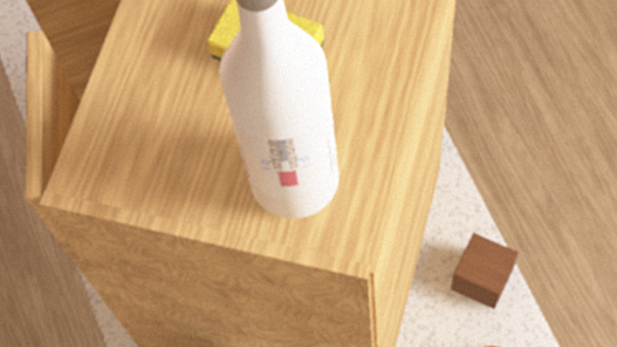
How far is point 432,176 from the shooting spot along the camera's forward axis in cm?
140.1

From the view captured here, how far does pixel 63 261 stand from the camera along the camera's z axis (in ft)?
7.811

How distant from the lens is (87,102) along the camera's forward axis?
3.367ft

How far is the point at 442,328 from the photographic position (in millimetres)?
1430

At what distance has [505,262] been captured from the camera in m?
1.395

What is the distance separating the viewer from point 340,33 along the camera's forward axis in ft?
3.410

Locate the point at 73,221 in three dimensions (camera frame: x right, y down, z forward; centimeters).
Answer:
(-20.4, 4.2, 100.6)

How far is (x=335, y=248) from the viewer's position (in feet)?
3.121

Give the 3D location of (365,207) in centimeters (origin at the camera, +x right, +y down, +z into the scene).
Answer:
(4.9, 2.9, 96.5)

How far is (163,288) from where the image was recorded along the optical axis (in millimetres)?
1128

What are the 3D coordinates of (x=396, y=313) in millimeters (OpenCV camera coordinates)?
(104, 165, 1313)

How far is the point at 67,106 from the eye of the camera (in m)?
1.126
